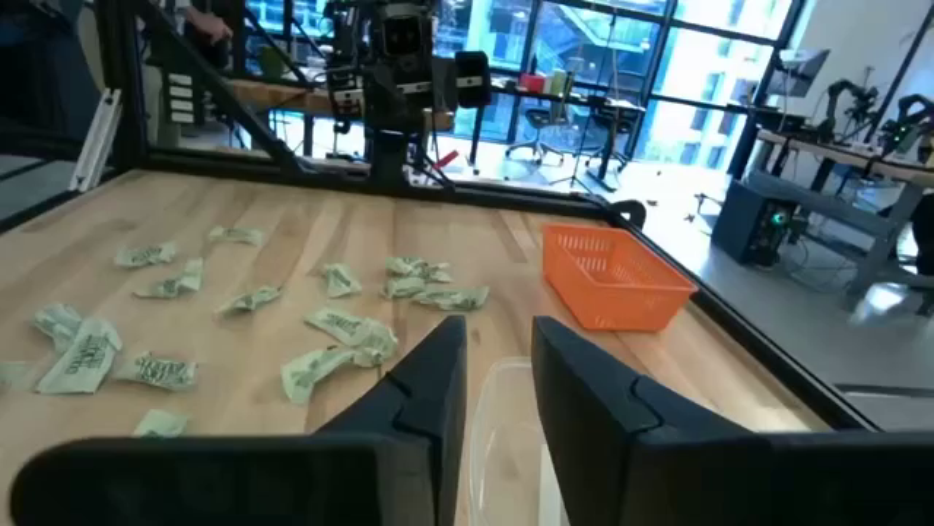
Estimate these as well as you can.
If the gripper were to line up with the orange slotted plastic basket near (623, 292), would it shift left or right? right
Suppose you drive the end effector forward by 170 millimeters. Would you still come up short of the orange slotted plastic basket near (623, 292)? yes
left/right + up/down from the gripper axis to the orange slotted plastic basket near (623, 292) right by 132 millimeters; down by 124 millimeters
